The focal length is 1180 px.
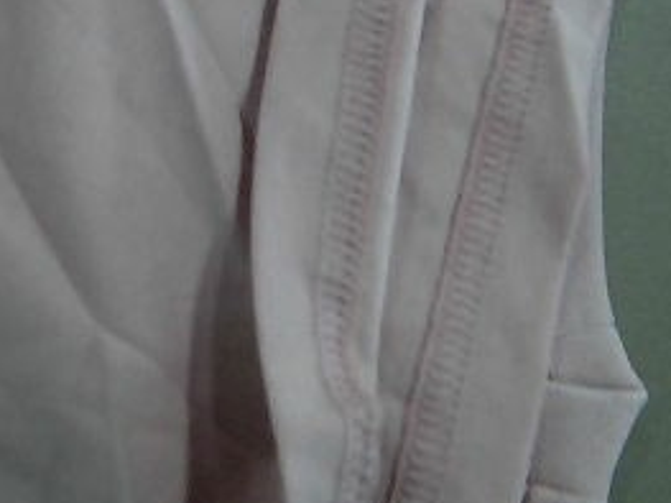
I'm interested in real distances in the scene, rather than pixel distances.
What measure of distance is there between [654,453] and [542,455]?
0.91 inches

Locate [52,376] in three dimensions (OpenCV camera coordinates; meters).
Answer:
(-0.041, 0.018, 0.171)

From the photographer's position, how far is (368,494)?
0.179 m

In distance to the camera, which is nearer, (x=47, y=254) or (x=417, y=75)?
(x=47, y=254)

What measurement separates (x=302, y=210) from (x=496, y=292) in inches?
1.37

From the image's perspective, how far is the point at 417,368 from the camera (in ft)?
0.616

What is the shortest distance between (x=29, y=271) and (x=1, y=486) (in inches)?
1.19

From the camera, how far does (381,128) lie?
7.52 inches

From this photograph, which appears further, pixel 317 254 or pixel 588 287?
pixel 588 287

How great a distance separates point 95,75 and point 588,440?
98 mm

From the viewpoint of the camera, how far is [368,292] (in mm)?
184

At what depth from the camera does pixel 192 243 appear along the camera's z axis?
181 mm

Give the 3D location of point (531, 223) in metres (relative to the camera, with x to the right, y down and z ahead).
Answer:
(0.032, -0.005, 0.199)

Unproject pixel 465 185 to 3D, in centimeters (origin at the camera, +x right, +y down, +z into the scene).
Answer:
(2.1, -1.1, 19.6)

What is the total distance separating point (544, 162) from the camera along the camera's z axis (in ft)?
0.658

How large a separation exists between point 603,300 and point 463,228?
0.029 m

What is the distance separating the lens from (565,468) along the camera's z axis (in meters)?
0.196

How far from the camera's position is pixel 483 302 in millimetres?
193

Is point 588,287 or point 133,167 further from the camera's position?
point 588,287

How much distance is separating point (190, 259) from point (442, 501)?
0.173 ft

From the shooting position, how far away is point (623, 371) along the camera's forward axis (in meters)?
0.204
